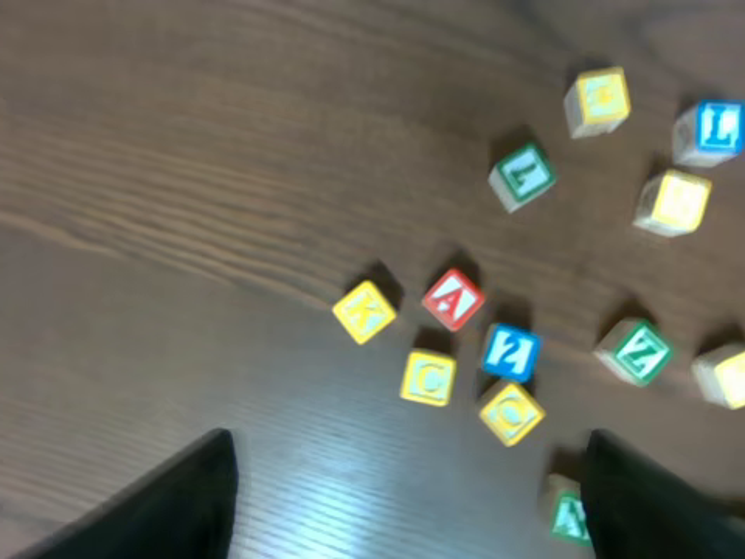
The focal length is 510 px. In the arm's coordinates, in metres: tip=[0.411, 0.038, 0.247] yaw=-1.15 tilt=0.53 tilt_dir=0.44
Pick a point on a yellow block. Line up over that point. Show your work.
Yellow block: pixel (429, 374)
Going straight down, the gripper lands at: (405, 354)
Offset right in the image ≈ 0.015 m
Offset up in the image ≈ -0.010 m
Image right, in the arm's axes = (cos(yaw), sin(yaw)) = (cos(-1.15), sin(-1.15)) = (0.408, -0.913)
Image up, in the arm's axes = (-sin(yaw), cos(yaw)) = (0.913, 0.408)
Move = offset right * image right + offset up * image up = 0.015 * (0.408, -0.913) + (-0.010) * (0.913, 0.408) = (-0.003, -0.018) m
Target = tip + move = (0.411, 0.038) + (-0.003, -0.018) = (0.408, 0.020) m
Length of the move = sqrt((-0.003)^2 + (-0.018)^2) = 0.018 m
Already lined up (within 0.02 m)? 0.018 < 0.02, so yes
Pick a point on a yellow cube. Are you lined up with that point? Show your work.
Yellow cube: pixel (363, 311)
Going straight down, the gripper lands at: (405, 354)
Offset right in the image ≈ -0.026 m
Offset up in the image ≈ 0.029 m
Image right, in the arm's axes = (cos(yaw), sin(yaw)) = (cos(-1.15), sin(-1.15)) = (0.408, -0.913)
Image up, in the arm's axes = (-sin(yaw), cos(yaw)) = (0.913, 0.408)
Move = offset right * image right + offset up * image up = -0.026 * (0.408, -0.913) + 0.029 * (0.913, 0.408) = (0.016, 0.036) m
Target = tip + move = (0.411, 0.038) + (0.016, 0.036) = (0.427, 0.074) m
Length of the move = sqrt(0.016^2 + 0.036^2) = 0.039 m
Lined up (within 0.02 m)? 0.039 >= 0.02, so no
